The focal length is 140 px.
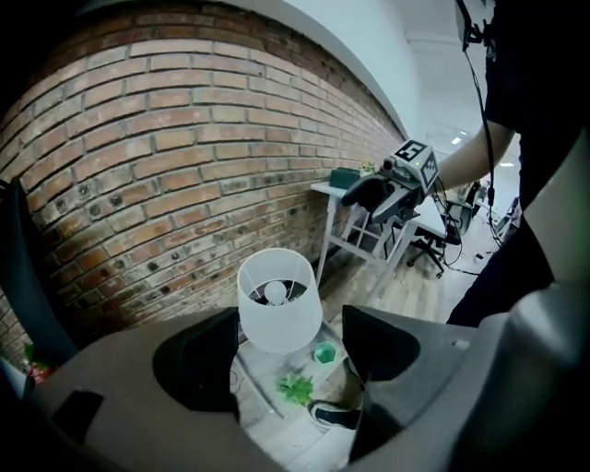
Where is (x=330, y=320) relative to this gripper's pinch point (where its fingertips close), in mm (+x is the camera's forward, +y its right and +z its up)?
(740, 225, -513)

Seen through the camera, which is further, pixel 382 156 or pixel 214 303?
pixel 382 156

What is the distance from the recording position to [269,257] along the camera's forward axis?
1.011ft

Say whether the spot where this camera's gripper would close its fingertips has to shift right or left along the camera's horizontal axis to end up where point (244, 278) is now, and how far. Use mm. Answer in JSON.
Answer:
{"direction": "left", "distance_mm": 115}

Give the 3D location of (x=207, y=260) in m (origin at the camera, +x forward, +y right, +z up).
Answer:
(0.497, -0.345, -0.095)

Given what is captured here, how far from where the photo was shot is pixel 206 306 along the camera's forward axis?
0.57 meters

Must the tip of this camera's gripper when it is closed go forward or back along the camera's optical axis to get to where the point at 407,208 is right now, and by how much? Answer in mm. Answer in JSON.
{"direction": "forward", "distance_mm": 135}

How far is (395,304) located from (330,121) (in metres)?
1.37

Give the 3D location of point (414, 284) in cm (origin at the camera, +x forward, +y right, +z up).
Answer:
(109.4, 115.7, -47.0)

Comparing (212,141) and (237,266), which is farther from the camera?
(237,266)

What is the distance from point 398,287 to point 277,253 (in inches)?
51.97

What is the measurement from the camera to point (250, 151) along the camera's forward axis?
17.29 inches

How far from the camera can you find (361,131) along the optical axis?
87.2 cm

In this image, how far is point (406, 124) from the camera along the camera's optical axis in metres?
1.30

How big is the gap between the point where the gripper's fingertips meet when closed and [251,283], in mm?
225

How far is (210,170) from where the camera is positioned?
378mm

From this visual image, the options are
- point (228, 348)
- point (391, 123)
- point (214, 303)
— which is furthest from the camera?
point (391, 123)

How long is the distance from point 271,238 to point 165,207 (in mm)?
470

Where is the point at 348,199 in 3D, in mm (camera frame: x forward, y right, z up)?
(290, 113, 80)

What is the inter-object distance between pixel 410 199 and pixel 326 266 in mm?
1115

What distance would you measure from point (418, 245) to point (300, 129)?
1895 millimetres

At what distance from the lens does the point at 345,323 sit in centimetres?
8.1

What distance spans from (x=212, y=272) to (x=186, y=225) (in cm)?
23.5

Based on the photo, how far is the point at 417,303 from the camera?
925 mm

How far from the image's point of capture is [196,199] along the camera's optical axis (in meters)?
0.39

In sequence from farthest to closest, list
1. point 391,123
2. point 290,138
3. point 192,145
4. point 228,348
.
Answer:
point 391,123, point 290,138, point 192,145, point 228,348

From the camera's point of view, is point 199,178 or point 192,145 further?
point 199,178
